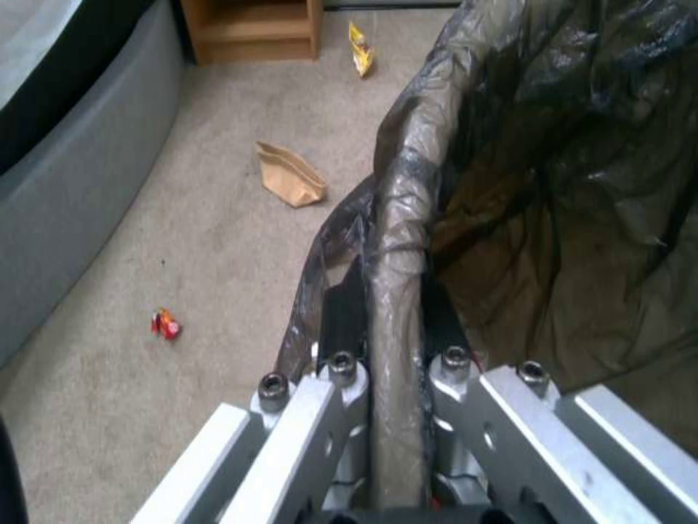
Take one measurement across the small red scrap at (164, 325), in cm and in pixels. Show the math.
Real span: about 5.6 cm
Opposite edges: (153, 314), (176, 337)
Span in pixels = sqrt((176 - 153)^2 + (337 - 314)^2) = 33 px
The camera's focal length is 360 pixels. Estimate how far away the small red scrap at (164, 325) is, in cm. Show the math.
Depth = focal length * real span / span in pixels = 360 * 5.6 / 33 = 61.1 cm
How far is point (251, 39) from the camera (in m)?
1.14
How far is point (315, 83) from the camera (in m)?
1.08
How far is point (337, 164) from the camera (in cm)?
87.3
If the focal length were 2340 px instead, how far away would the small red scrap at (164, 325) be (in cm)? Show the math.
Depth = focal length * real span / span in pixels = 2340 * 5.6 / 33 = 397.1 cm
